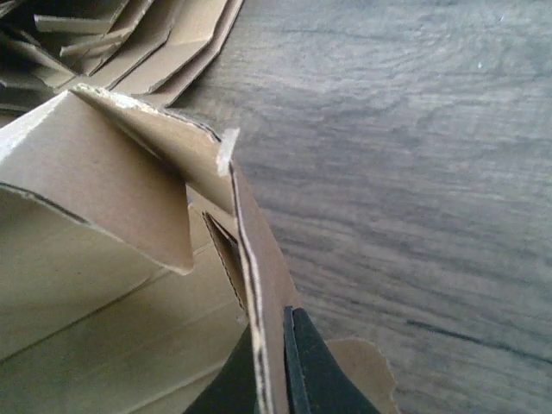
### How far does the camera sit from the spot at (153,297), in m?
0.150 m.

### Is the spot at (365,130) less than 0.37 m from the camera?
Yes.

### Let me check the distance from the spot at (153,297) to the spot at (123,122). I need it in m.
0.091 m.

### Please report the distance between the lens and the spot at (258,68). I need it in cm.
19.7 cm.

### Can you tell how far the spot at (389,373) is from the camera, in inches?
4.7 in.

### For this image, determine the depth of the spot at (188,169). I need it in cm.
9.5 cm.

